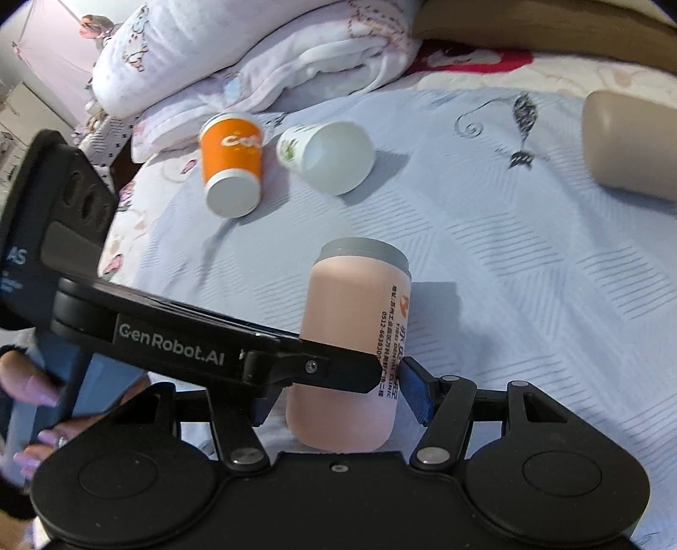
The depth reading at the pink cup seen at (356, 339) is 13 cm.
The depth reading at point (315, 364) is 11 cm.
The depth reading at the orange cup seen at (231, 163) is 30 cm.
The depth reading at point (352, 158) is 26 cm.
